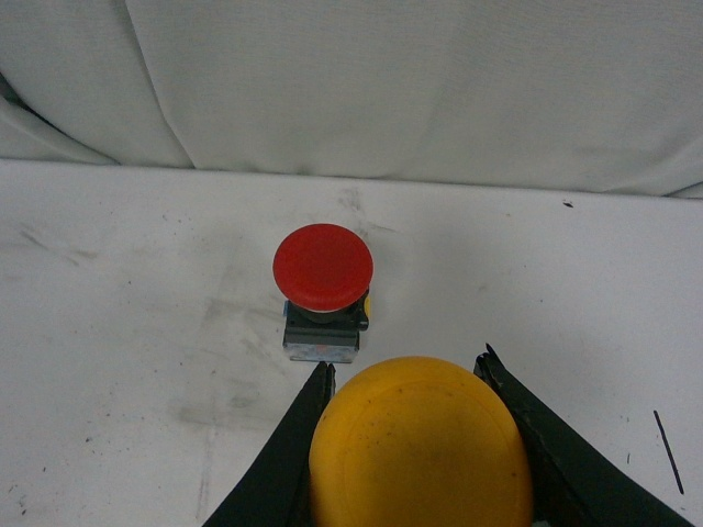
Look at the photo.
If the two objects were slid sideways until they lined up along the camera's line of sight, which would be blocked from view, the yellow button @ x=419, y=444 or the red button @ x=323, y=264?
The red button.
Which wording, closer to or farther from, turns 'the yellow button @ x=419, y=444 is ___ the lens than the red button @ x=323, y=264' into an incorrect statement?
Farther from.
